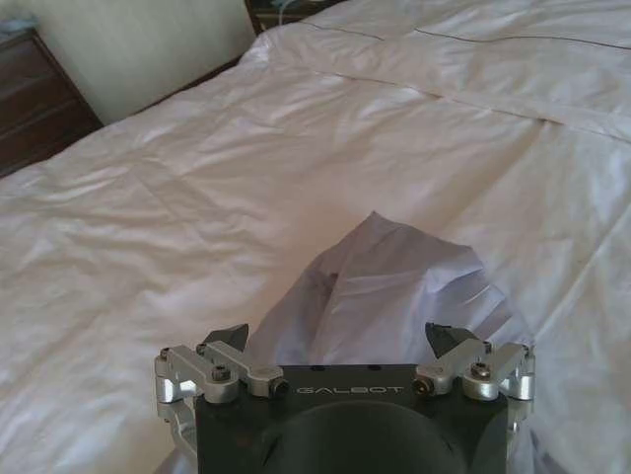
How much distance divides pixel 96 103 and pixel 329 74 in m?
2.550

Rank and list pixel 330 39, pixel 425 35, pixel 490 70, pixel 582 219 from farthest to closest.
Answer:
pixel 330 39
pixel 425 35
pixel 490 70
pixel 582 219

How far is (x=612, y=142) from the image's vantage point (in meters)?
0.618

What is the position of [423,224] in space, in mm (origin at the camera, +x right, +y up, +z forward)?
(165, 27, 606)

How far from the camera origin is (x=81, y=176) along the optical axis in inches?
44.36

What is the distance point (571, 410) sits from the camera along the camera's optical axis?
0.388m

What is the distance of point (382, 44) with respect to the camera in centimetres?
106.5

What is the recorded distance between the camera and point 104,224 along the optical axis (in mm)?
884

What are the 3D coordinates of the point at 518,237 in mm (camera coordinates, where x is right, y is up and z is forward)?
(282, 7, 545)

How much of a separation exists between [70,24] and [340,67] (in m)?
2.561

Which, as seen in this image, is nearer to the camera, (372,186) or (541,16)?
(372,186)

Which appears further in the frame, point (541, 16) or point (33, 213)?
point (33, 213)

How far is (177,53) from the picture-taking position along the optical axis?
318.0cm

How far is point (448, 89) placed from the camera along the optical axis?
2.847ft

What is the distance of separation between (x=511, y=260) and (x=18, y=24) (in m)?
2.823

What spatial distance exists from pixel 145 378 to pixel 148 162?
2.339ft

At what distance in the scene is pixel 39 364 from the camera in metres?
0.601
